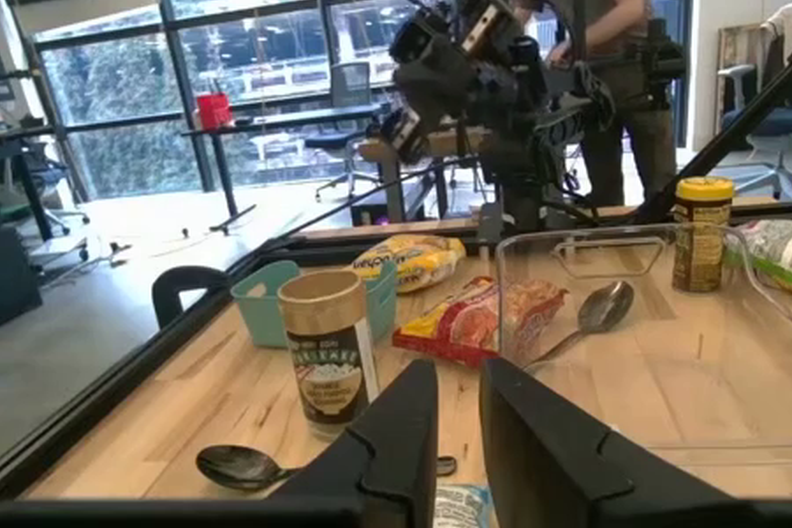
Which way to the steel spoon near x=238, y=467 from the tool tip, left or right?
To bring the tool in line with the steel spoon near x=238, y=467, nudge it left.
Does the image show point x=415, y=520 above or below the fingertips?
In the image, point x=415, y=520 is below the fingertips.
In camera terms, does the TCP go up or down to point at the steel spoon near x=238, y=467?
Aiming the end effector at the steel spoon near x=238, y=467 requires, in the camera image, a move down.
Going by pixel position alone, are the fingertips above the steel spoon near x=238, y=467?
Yes.
